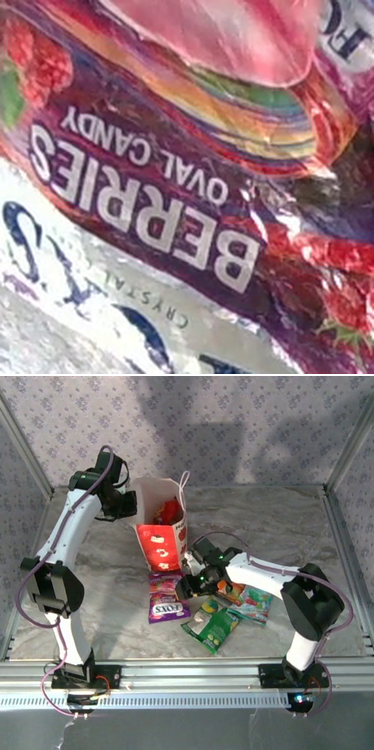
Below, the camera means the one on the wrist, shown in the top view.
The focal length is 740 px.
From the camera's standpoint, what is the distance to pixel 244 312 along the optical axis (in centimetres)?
12.9

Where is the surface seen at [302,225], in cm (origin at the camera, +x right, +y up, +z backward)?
(1.8, -0.6, -11.6)

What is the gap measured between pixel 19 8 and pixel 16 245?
53 millimetres

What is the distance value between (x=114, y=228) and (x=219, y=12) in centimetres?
4.8

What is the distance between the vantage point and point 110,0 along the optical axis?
127mm

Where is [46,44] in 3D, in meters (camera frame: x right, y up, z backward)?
(-0.024, 0.026, -0.142)

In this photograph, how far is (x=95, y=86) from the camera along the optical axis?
0.135 metres

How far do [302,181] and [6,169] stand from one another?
0.075m

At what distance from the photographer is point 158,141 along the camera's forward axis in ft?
0.427

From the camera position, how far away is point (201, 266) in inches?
5.20

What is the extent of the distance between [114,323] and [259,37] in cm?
6.8

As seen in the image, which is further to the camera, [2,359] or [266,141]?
[2,359]

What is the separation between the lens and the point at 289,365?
12.6 cm

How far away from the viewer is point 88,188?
0.143 m

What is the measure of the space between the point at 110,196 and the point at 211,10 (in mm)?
42

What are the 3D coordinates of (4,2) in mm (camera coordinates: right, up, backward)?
(-34, 35, -151)

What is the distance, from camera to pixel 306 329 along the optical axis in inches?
4.80

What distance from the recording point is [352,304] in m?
0.114

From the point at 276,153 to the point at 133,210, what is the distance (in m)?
0.034
